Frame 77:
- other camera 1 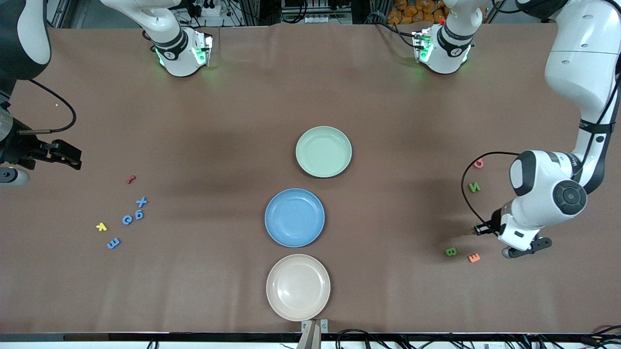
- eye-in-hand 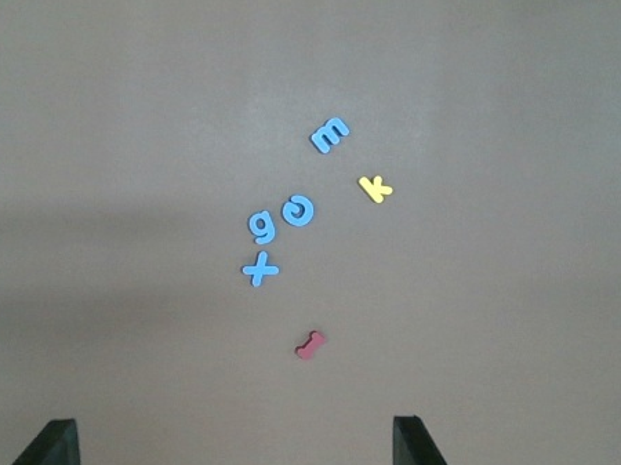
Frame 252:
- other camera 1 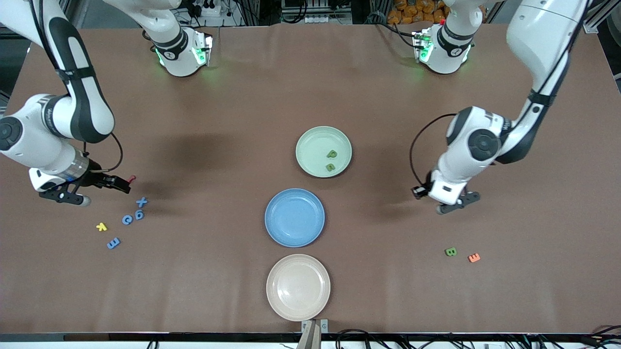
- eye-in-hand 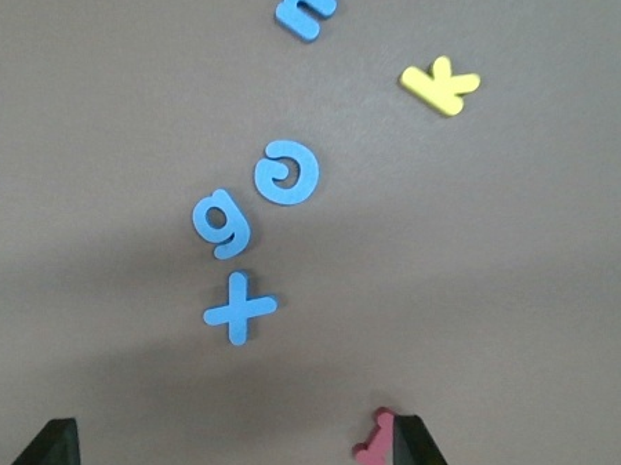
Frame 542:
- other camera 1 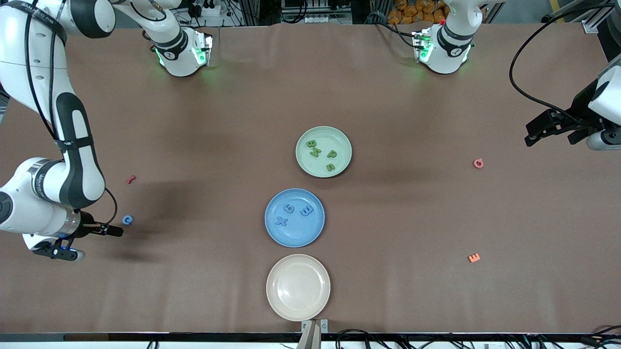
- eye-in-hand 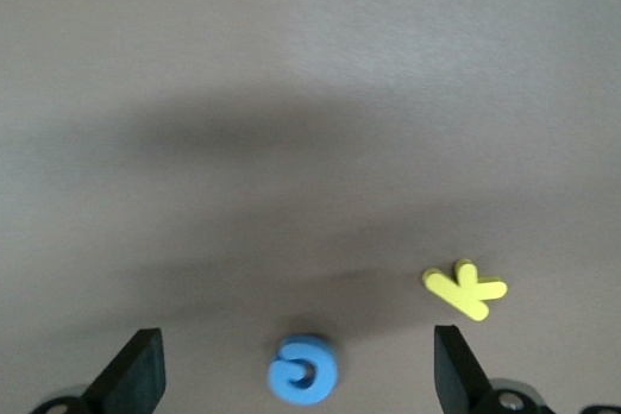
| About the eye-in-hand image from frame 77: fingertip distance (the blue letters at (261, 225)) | 15.8 inches |
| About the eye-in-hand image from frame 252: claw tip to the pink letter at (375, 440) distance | 5.5 inches |
